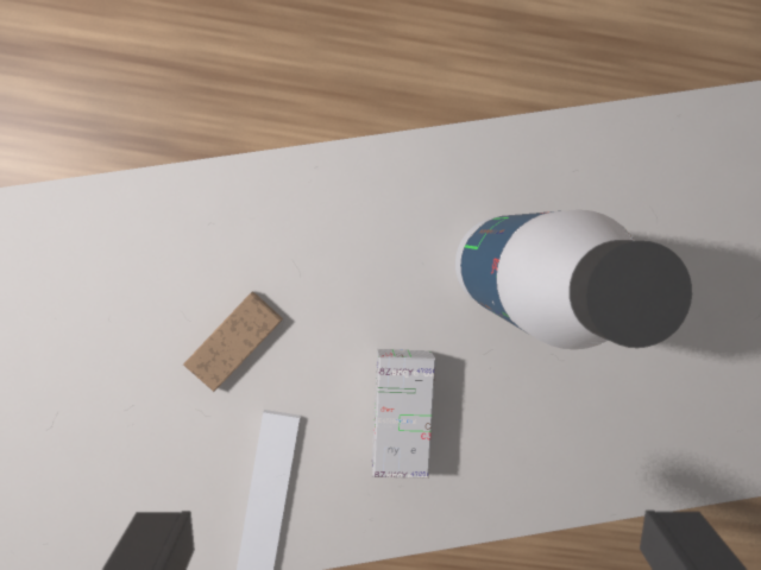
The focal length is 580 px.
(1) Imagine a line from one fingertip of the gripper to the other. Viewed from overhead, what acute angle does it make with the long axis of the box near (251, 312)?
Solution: 47°
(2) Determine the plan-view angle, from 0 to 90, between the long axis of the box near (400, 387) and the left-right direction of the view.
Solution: 87°
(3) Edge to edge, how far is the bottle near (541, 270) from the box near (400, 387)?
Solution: 0.03 m
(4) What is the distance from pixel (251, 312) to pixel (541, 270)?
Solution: 0.16 m
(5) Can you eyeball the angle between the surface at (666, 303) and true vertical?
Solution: 90°
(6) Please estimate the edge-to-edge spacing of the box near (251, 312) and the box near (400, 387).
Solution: 0.05 m
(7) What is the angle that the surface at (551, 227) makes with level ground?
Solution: 68°
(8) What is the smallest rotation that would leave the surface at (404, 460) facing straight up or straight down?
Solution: 0°
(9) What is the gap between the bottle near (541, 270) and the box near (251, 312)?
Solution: 0.09 m
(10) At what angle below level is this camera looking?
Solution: 84°
